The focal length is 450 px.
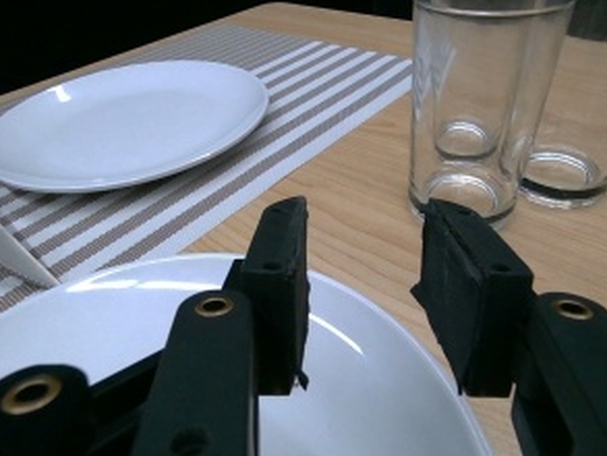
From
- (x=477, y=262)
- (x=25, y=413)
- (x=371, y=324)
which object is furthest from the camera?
(x=371, y=324)

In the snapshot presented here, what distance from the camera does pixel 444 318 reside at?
0.298 ft

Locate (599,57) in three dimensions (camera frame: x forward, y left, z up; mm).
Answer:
(186, -129, 74)

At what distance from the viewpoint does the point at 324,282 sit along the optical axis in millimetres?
180

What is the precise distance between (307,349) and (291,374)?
0.306ft

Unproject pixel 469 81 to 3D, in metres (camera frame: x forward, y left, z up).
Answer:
(0.176, -0.067, 0.059)

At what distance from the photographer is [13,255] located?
8.85 inches

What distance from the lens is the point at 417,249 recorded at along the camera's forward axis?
22.3 cm

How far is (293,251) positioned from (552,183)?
0.204 meters

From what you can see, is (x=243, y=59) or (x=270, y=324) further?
(x=243, y=59)

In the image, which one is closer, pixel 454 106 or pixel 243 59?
pixel 454 106

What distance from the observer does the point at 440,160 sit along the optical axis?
206 mm

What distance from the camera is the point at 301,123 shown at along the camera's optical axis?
0.339m

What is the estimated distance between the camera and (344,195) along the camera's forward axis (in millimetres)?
264

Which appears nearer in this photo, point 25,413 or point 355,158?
point 25,413

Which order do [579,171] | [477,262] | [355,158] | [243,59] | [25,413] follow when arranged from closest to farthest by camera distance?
[25,413] → [477,262] → [579,171] → [355,158] → [243,59]

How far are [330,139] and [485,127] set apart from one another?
0.466 feet

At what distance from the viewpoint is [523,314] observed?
0.073 metres

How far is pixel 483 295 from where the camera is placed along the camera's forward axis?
0.073 m

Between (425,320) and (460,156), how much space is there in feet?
0.245

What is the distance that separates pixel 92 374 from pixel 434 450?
128 millimetres

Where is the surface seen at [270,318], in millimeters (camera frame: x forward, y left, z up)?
(77, 5, -15)

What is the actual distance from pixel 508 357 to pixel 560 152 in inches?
7.21
